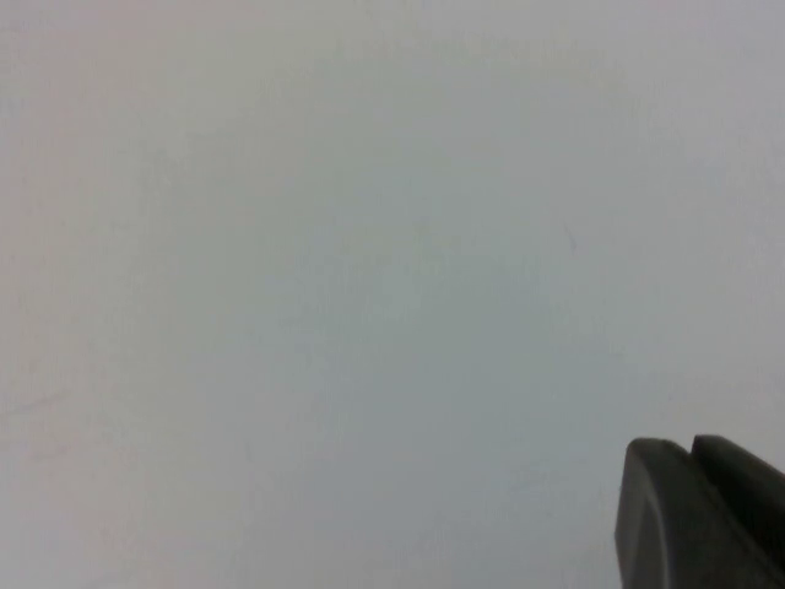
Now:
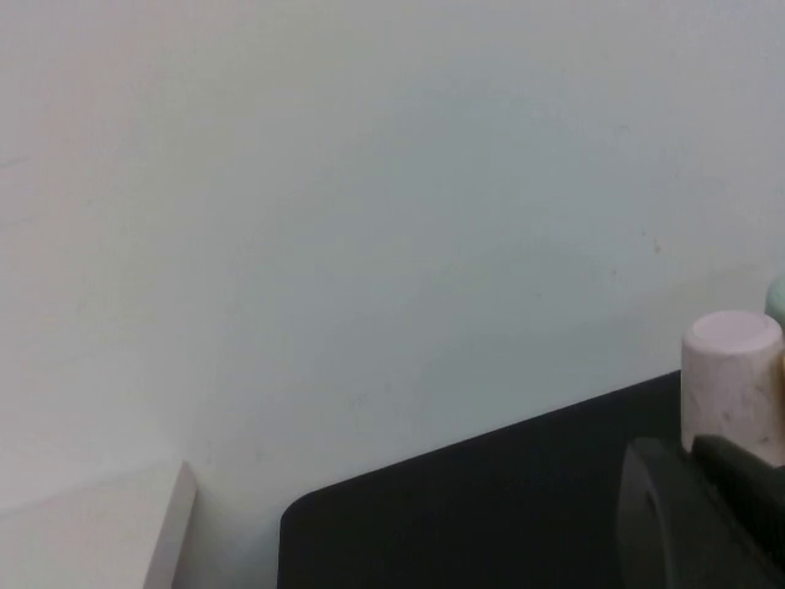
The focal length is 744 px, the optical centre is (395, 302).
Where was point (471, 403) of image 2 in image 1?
out of view
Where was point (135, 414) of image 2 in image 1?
out of view
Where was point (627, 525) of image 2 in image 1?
on the gripper
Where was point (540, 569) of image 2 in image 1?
out of view
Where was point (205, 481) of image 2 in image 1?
out of view
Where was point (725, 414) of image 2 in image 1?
out of view
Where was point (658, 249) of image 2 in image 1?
hidden
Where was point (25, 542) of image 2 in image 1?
out of view
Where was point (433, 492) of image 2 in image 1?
out of view
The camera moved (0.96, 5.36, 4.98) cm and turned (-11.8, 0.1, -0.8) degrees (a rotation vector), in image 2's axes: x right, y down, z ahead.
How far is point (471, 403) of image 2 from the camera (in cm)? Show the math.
In image 1: out of view, so can't triangulate
Depth by eye ≈ 77.2 cm
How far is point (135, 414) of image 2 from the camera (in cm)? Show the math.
In image 1: out of view, so can't triangulate
Depth by eye ≈ 73.3 cm
